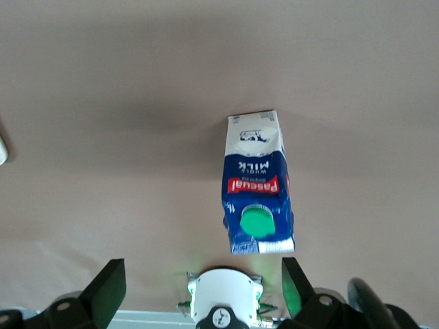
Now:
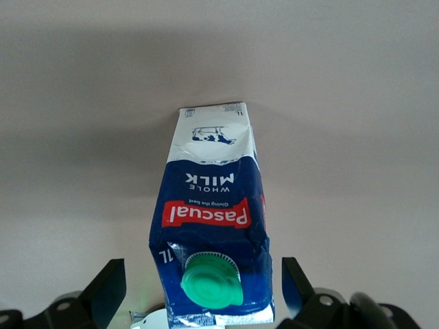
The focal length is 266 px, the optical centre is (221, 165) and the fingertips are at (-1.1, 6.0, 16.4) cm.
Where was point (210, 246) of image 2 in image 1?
[256, 203]
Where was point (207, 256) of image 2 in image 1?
[254, 208]
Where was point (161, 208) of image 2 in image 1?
[226, 182]
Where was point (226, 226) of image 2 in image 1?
[264, 192]
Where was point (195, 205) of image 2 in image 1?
[246, 180]
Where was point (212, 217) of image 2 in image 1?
[256, 187]
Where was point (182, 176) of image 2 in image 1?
[236, 164]
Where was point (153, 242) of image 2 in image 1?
[226, 201]
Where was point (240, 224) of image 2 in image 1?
[273, 191]
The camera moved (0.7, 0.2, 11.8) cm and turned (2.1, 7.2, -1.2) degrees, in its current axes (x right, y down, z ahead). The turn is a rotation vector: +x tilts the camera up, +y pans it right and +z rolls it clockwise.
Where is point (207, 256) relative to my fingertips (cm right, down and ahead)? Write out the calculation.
In image 1: (254, 208)
Lens distortion: small
Without the rotation = (254, 208) rotated by (-2.1, -7.2, 1.2) degrees = (220, 218)
Shift in y = 218 - 256 = -38 px
Pixels from centre = 218 - 165 = 53 px
Depth = (focal length * move down - pixels from centre * move ahead) / shift = (266 * 0.2 - 53 * 11.8) / (-38) = (53.2 - 625.4) / (-38) = -572.2 / (-38) = 15.1 cm
Right of the camera = (x - centre x) * depth / focal length = (207 - 221) * 15.1 / 266 = -0.8 cm
Down from the camera = (y - centre y) * depth / focal length = (256 - 165) * 15.1 / 266 = 5.2 cm
Offset = (right, down, depth) - fingertips = (-0.8, 5.2, 15.1) - (-1.1, 6.0, 16.4) = (0.3, -0.8, -1.3) cm
Would closing now pinch that exact spot? yes
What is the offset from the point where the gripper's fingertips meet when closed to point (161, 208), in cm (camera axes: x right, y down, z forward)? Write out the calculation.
In image 1: (226, 182)
Lens distortion: small
Without the rotation = (226, 182) rotated by (-2.1, -7.2, 1.2) degrees = (192, 192)
Shift in x = 192 - 161 = 31 px
Pixels from centre = 192 - 221 = -29 px
Depth = (focal length * move right - pixels from centre * move ahead) / shift = (266 * 0.7 - (-29) * 11.8) / 31 = (186.2 - (-342.2)) / 31 = 528.4 / 31 = 17.0 cm
Right of the camera = (x - centre x) * depth / focal length = (161 - 221) * 17.0 / 266 = -3.8 cm
Down from the camera = (y - centre y) * depth / focal length = (208 - 165) * 17.0 / 266 = 2.7 cm
Offset = (right, down, depth) - fingertips = (-3.8, 2.7, 17.0) - (-1.1, 6.0, 16.4) = (-2.7, -3.3, 0.6) cm
Would closing now pinch that exact spot? no
